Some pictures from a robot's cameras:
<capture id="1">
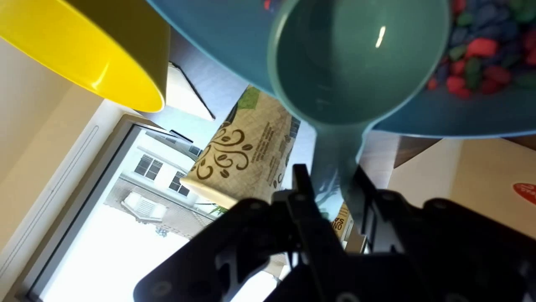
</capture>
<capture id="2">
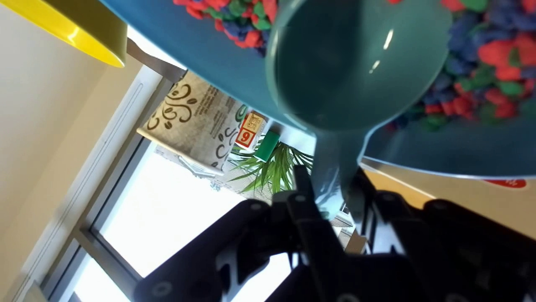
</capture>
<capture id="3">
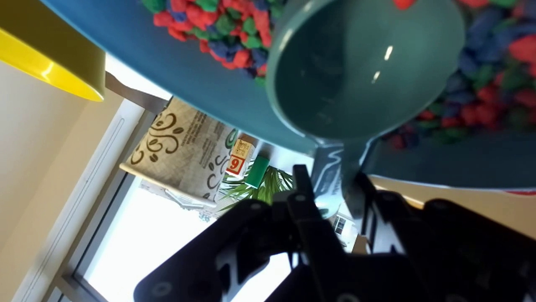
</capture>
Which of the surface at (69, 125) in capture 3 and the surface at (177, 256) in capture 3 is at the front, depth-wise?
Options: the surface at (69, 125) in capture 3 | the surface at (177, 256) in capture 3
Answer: the surface at (177, 256) in capture 3
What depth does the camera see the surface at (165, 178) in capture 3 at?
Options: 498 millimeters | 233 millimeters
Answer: 233 millimeters
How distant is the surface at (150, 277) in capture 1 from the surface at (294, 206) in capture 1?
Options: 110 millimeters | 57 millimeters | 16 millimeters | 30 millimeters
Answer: 57 millimeters
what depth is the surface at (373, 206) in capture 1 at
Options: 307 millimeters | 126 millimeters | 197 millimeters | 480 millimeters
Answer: 126 millimeters
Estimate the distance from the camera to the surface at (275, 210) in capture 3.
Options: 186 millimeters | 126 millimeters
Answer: 126 millimeters
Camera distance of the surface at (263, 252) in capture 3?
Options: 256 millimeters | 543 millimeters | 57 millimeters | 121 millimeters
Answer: 121 millimeters
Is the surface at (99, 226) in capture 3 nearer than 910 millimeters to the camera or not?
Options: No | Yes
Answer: No
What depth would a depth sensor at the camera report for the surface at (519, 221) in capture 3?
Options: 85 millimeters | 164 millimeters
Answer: 164 millimeters
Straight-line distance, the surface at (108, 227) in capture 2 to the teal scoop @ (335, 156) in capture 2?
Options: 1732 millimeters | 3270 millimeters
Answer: 1732 millimeters
